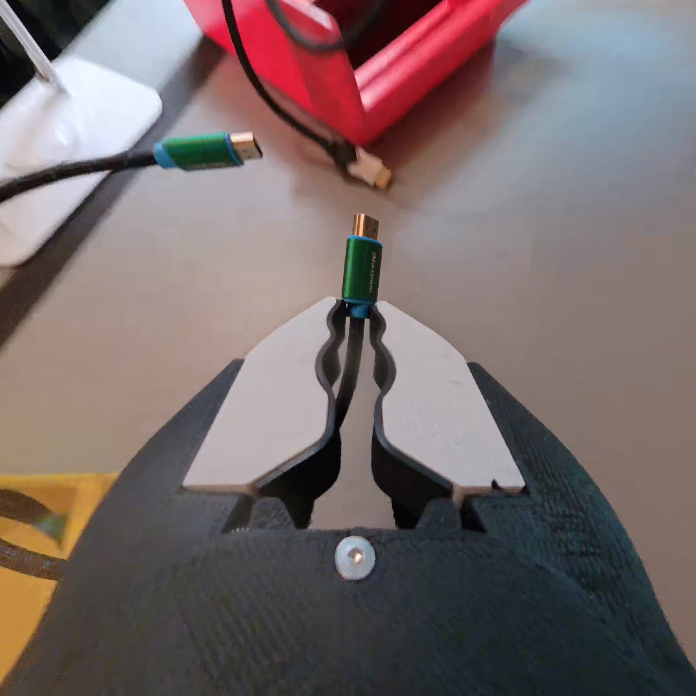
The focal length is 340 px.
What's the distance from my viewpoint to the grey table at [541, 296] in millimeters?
238 mm.
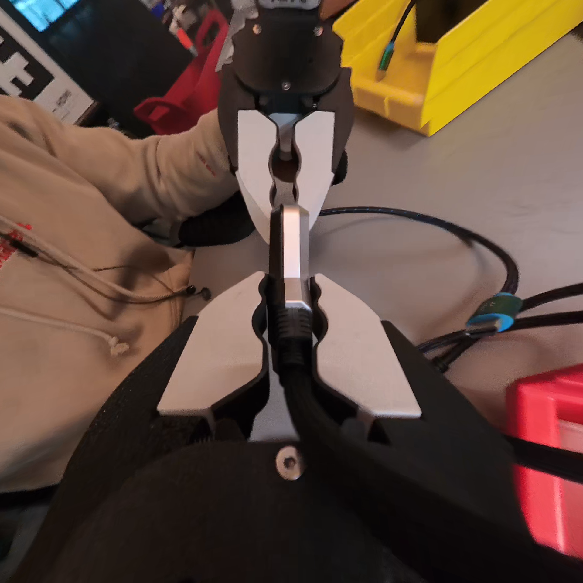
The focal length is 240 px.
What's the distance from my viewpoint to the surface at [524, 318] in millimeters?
185 mm.
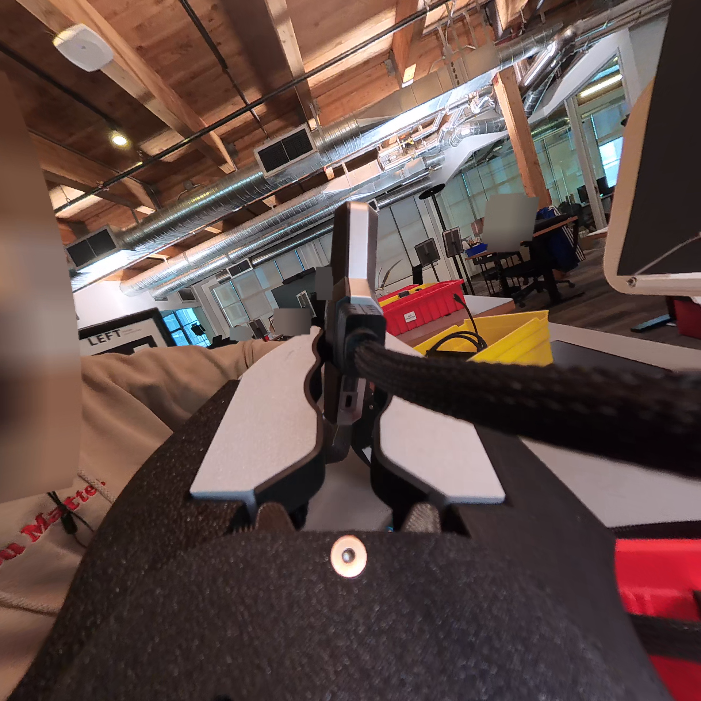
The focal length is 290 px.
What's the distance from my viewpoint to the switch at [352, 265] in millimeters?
108 mm.
